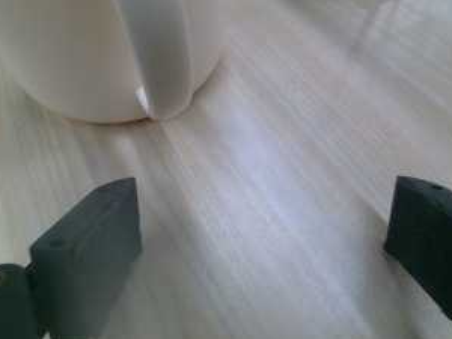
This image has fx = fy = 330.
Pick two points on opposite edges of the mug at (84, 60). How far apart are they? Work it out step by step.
True size: about 7.4 cm
Endpoints: (2, 60), (216, 60)
Size in the image = 216 - 2 = 214 px
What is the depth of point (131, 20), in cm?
6.0
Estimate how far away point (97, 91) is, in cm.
10.7
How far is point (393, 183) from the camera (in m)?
0.114
